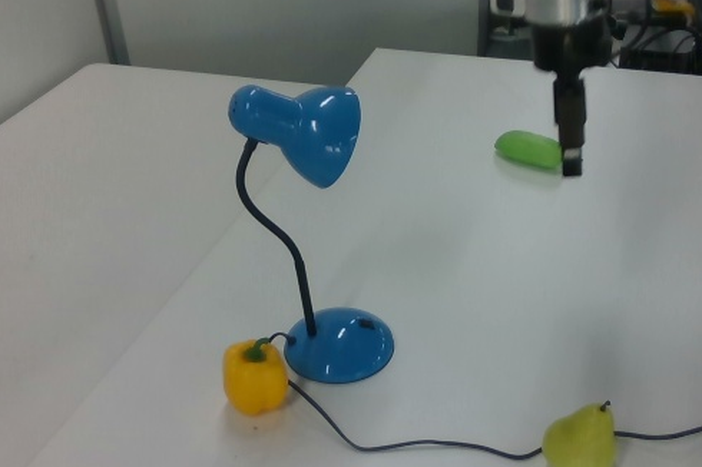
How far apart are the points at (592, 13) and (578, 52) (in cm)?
4.1
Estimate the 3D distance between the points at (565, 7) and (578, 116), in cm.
11.0
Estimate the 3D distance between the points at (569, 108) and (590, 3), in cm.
10.5
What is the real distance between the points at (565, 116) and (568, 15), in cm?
10.2
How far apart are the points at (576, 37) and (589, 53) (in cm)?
2.4
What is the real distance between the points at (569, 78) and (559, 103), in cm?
3.7
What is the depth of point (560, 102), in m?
0.909
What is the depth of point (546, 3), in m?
0.890
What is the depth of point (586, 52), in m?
0.915
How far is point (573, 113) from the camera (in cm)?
92.0
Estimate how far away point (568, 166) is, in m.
0.955
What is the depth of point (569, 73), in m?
0.923
